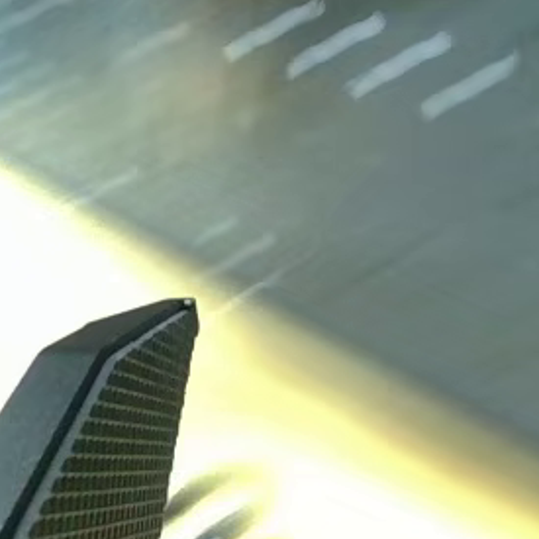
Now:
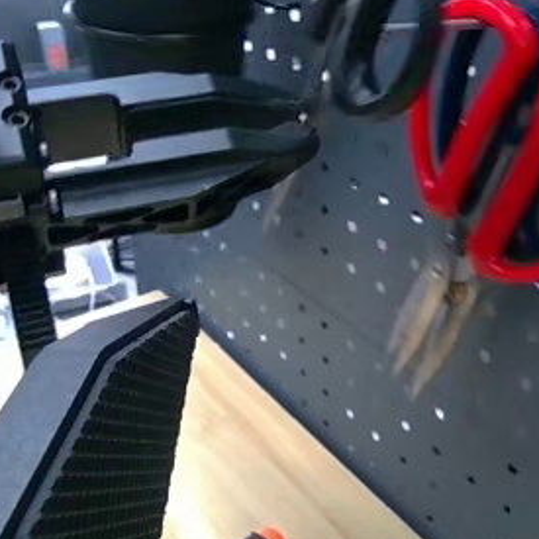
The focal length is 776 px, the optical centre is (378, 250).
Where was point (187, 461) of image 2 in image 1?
out of view
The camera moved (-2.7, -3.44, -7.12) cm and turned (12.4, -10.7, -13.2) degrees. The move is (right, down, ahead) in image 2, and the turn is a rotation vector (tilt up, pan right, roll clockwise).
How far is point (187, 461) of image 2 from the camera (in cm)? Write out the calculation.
Match in image 1: out of view, so can't triangulate
Estimated depth ≈ 46.1 cm
